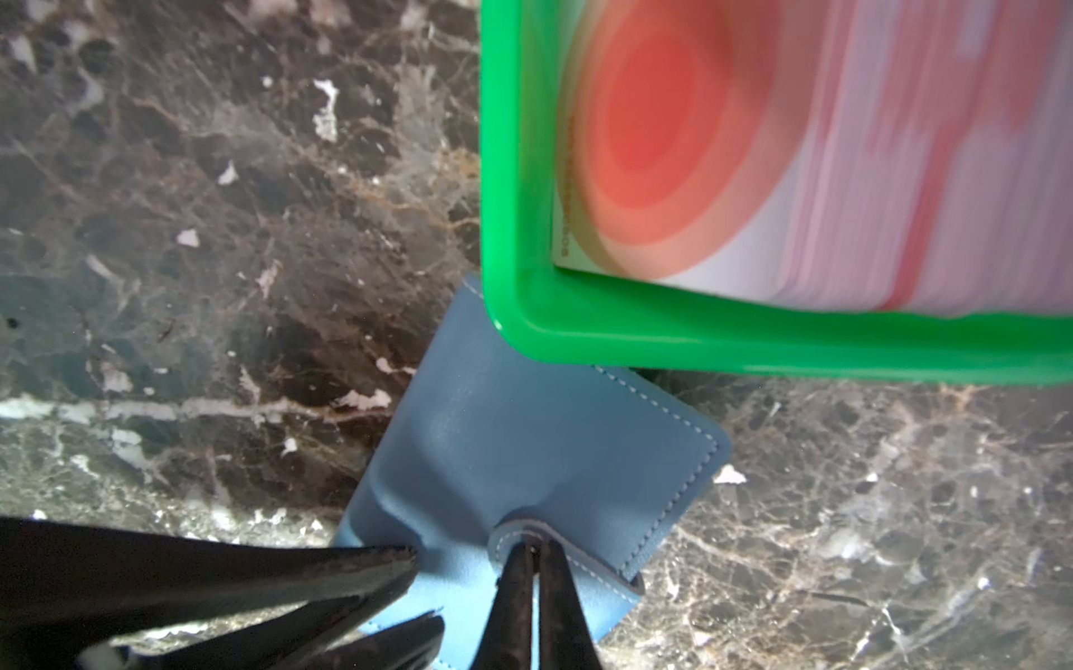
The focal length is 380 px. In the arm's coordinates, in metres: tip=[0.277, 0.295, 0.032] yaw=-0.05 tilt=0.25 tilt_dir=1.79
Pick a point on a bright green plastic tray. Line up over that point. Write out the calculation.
Bright green plastic tray: at (568, 317)
Spot straight below the gripper: (537, 505)
Offset right in the picture ≈ 0.006 m
Offset up in the picture ≈ 0.061 m
Picture right, in the arm's axes = (cos(yaw), sin(yaw)) = (cos(-0.05), sin(-0.05)) = (0.999, -0.050)
Picture up, in the arm's axes = (-sin(yaw), cos(yaw)) = (0.050, 0.999)
Move = offset right * picture right + offset up * picture up = 0.006 * (0.999, -0.050) + 0.061 * (0.050, 0.999) = (0.009, 0.061) m
Target = tip + move = (0.277, 0.295) + (0.009, 0.061) = (0.286, 0.356) m
Distance to move = sqrt(0.009^2 + 0.061^2) = 0.062 m
Lined up before the move (within 0.02 m)? 0.062 >= 0.02, so no
